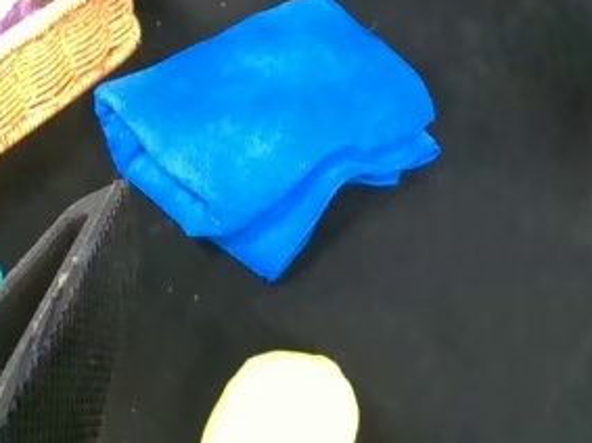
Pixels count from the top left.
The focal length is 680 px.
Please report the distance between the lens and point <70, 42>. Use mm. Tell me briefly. I'd say 354 millimetres.
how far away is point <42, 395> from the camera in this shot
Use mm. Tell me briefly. 84 millimetres.
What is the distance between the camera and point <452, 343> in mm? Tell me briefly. 335 millimetres or so.
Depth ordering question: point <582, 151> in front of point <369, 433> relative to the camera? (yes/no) No
